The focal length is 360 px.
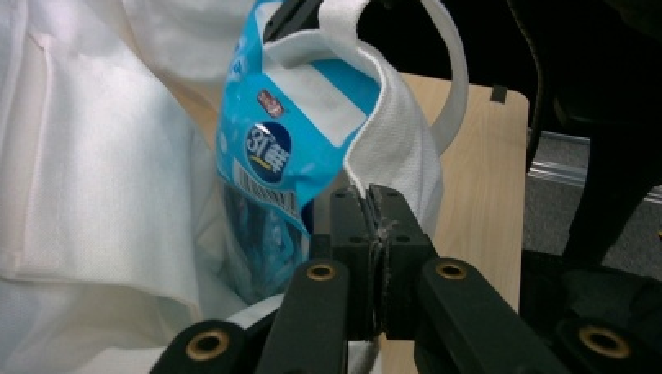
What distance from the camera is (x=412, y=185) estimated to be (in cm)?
14.2

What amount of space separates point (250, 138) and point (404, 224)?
0.122 m

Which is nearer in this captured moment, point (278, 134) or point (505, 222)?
point (278, 134)

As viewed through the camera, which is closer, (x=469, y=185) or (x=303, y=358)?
(x=303, y=358)

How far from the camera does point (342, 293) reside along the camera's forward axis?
0.215 feet

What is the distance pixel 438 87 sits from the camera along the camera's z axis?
22.37 inches

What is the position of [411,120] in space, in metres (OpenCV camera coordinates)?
(0.032, -0.026, 0.139)

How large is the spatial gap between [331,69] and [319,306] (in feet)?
0.452

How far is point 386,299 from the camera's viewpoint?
0.265 feet

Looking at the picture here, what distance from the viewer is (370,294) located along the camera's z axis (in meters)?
0.081

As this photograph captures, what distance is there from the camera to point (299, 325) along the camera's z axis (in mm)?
59

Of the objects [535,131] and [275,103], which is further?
[535,131]

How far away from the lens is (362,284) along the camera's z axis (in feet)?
0.262

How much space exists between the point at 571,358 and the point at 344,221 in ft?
0.172

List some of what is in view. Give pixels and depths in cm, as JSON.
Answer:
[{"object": "blue snack packet", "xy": [267, 147], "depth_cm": 18.0}, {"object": "bag", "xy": [398, 147], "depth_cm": 13.7}]

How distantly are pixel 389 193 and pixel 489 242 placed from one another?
0.303 metres

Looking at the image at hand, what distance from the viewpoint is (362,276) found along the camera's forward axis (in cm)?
8.0

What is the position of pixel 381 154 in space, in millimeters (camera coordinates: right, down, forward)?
(19, -12, 133)
